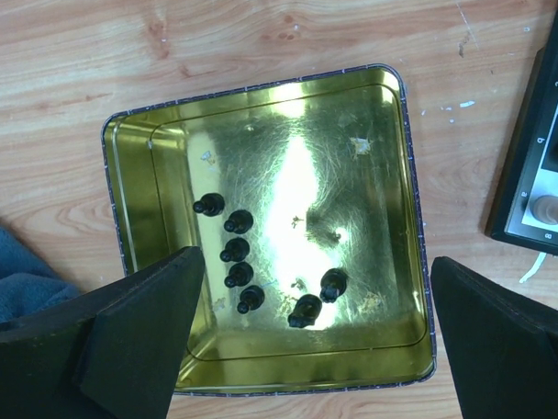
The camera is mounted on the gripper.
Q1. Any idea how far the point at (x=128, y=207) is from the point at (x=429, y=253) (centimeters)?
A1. I get 19.0 centimeters.

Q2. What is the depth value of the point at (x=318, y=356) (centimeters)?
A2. Roughly 26.5 centimeters from the viewpoint.

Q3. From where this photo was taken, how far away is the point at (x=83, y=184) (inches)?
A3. 12.0 inches, roughly.

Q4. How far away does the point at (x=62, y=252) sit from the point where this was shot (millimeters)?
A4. About 313 millimeters from the camera.

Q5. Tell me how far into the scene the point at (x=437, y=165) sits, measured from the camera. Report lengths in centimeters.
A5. It's 24.1 centimeters away.

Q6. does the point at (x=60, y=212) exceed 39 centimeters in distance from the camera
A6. nope

